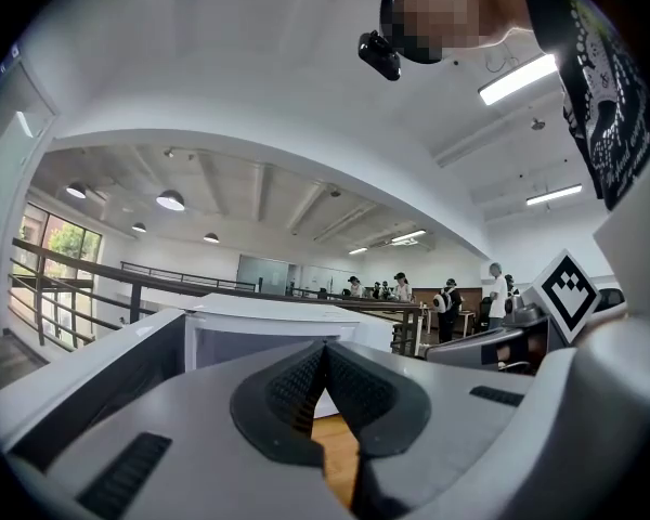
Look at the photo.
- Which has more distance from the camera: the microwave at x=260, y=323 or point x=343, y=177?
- point x=343, y=177
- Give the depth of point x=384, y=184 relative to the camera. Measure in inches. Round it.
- 64 in
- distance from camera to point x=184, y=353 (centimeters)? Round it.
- 19 cm
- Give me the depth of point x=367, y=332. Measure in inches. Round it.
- 13 in
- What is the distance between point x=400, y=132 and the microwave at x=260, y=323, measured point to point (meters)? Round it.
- 2.91 m
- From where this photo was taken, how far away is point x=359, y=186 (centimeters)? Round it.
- 158 cm
